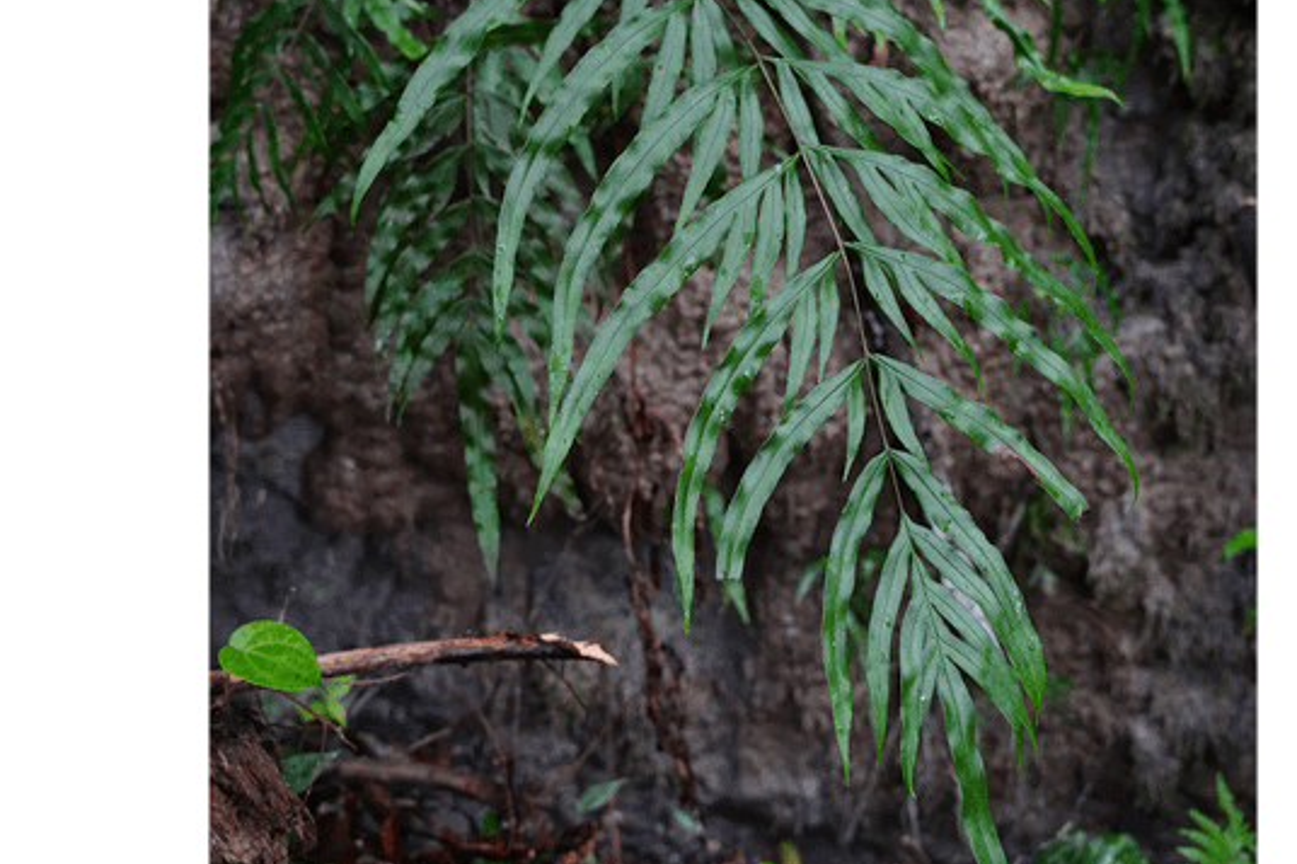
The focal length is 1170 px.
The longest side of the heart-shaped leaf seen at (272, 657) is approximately 4.7 cm.
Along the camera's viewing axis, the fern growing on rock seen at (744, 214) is 48.7 cm out.
